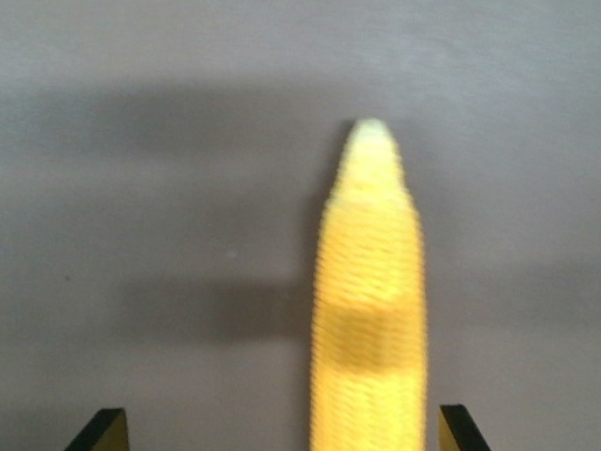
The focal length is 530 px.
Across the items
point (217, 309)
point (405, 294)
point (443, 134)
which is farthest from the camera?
point (217, 309)

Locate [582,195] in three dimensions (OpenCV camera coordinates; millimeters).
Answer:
(128, -14, 234)

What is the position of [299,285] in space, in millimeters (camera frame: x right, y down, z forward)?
(-1, 28, 251)

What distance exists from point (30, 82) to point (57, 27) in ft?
0.088

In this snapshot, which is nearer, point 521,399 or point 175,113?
point 175,113

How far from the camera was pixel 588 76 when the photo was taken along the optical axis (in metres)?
0.221

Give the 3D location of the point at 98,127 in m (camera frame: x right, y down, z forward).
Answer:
(-0.089, -0.044, 0.236)

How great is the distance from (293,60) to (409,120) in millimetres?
57

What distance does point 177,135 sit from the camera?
0.774 ft

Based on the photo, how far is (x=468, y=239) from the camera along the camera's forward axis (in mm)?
242

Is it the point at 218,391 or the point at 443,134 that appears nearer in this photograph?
the point at 443,134

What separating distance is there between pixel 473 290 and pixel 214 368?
0.433 feet

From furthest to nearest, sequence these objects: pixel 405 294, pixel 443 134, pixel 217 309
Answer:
pixel 217 309 → pixel 443 134 → pixel 405 294

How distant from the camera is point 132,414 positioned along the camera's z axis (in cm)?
27.3

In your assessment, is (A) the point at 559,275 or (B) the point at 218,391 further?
(B) the point at 218,391

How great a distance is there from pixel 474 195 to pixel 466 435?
13.2 cm

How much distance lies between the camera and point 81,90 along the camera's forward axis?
0.763ft

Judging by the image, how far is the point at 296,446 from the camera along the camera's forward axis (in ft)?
0.896

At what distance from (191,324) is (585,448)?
0.211m

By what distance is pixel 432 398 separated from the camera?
0.263 metres

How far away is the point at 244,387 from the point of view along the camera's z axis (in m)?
0.266

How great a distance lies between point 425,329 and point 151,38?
182 mm

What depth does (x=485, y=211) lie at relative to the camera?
0.238 meters
